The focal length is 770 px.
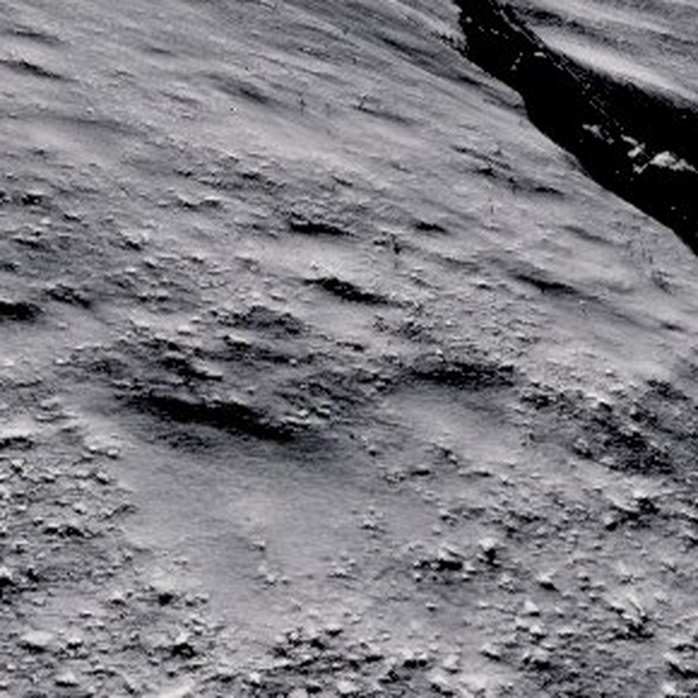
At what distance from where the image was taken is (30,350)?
4416mm

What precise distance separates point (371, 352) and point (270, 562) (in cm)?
203

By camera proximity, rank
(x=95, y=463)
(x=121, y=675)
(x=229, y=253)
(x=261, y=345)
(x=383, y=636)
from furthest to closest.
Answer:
1. (x=229, y=253)
2. (x=261, y=345)
3. (x=95, y=463)
4. (x=383, y=636)
5. (x=121, y=675)

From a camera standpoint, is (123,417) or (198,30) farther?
(198,30)

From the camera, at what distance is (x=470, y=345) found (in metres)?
5.68

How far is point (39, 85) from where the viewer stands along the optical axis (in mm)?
7630

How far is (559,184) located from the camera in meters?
10.0

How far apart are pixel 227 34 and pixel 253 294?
6.74 meters

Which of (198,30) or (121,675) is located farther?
(198,30)

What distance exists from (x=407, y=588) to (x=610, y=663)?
1028 mm

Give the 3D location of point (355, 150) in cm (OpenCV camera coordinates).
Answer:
(12, -210, 865)

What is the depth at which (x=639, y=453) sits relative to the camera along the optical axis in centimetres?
516

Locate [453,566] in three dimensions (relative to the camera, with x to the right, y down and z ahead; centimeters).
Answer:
(53, 109, 371)

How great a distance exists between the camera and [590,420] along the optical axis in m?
5.23

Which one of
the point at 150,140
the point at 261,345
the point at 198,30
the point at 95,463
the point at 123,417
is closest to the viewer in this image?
the point at 95,463

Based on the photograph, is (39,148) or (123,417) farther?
(39,148)

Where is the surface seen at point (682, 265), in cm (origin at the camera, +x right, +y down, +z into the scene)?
(405, -99, 904)

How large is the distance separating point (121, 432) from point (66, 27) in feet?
22.2

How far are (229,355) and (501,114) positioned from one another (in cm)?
957

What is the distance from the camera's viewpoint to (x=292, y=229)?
21.5ft

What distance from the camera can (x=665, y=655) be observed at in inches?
138

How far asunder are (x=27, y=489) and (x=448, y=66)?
1308 centimetres

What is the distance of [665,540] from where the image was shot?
4247 mm
